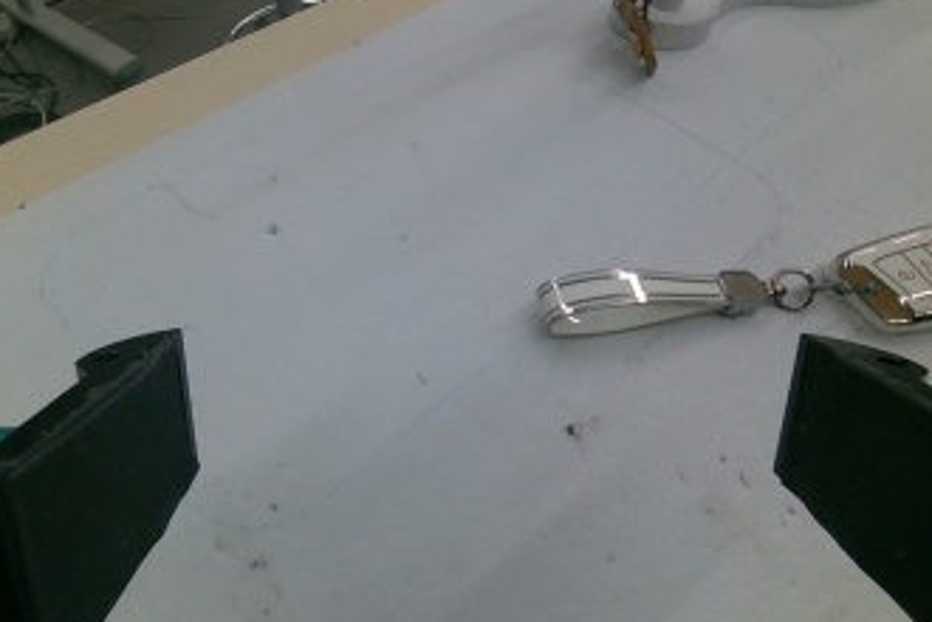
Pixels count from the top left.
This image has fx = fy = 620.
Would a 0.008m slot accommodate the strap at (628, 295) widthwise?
No.
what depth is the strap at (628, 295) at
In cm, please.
23.0
